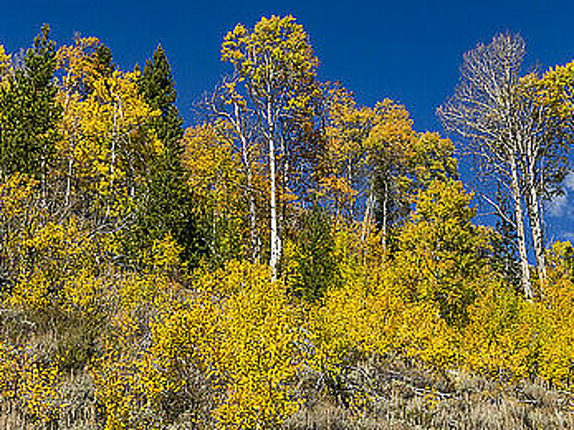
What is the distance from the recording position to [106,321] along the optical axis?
1263cm

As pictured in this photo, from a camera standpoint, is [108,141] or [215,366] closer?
[215,366]

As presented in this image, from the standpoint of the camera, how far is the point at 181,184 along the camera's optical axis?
19473 mm

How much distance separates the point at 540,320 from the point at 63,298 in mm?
12080

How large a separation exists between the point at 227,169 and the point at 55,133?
6288mm

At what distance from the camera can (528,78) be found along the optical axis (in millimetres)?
21695

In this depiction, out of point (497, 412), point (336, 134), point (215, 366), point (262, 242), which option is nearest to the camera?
point (215, 366)

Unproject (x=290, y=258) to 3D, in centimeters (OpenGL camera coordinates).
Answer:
(15, -156, -2073)

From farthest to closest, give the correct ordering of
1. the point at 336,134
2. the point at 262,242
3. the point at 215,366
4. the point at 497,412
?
the point at 336,134 > the point at 262,242 > the point at 497,412 > the point at 215,366

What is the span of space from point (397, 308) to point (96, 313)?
26.0ft

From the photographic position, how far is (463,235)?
20.5m

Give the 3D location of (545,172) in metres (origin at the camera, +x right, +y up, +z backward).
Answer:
(10.52, 1.72, -22.75)

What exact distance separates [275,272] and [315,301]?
1.86 m

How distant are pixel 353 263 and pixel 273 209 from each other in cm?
464

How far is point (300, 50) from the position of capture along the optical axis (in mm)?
19019

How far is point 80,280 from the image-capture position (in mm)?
13231

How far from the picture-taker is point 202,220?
21.2 meters

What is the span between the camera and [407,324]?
48.0ft

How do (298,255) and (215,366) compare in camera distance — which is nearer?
(215,366)

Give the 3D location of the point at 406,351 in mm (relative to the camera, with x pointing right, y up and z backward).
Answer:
(2935, -3356, -14083)

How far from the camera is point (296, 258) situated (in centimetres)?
2014

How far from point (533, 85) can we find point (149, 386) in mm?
19555
